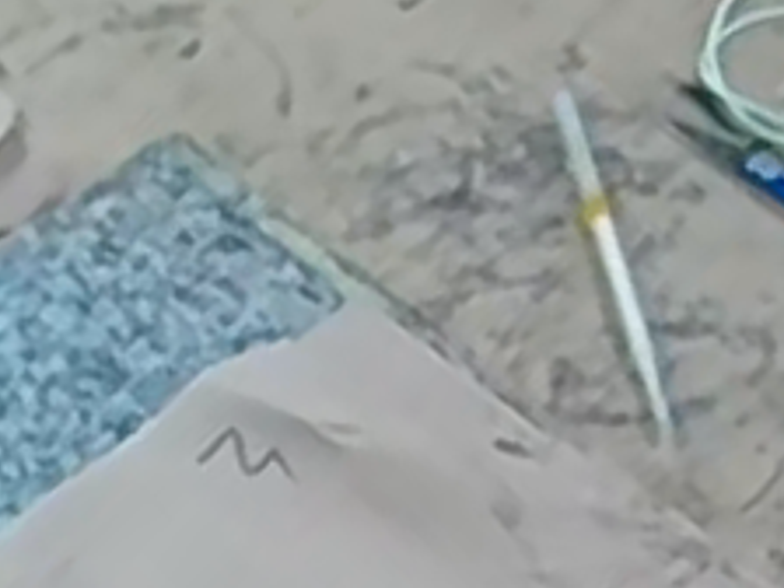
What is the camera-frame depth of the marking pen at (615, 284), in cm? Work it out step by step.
Edge pixels: (558, 90), (667, 446)
Physical size across the view ≈ 10.4 cm
Size in pixels = sqrt((667 - 558)^2 + (446 - 90)^2) = 372 px
Focal length ≈ 2080 px
Distance from the camera = focal length * physical size / size in pixels = 2080 * 10.4 / 372 = 58.2 cm
